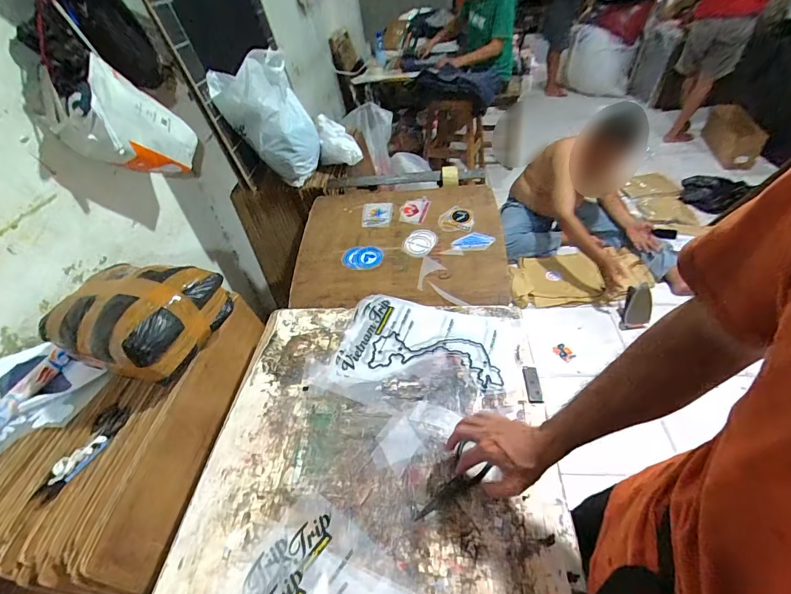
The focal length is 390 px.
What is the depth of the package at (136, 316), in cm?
79.8
